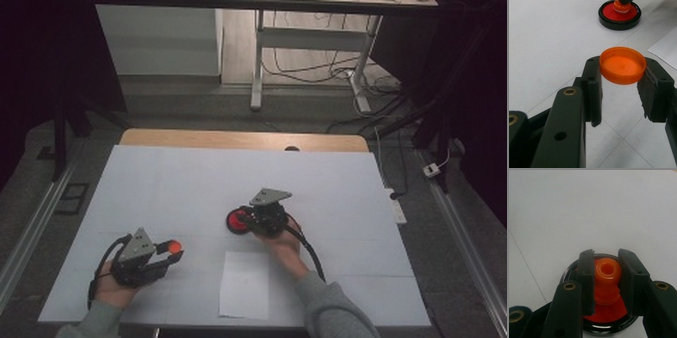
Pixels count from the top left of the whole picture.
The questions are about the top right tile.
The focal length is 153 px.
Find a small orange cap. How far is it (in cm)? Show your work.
Position in the image: (622, 65)
Edge pixels: (600, 65), (646, 65)
Size in pixels = 646 - 600 = 46 px
Actual size ~ 3.1 cm
Distance = focal length * actual size / size in pixels = 153 * 3.1 / 46 = 10.3 cm
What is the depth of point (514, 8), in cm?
27.4
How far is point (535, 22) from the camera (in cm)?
24.9
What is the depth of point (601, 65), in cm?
10.2
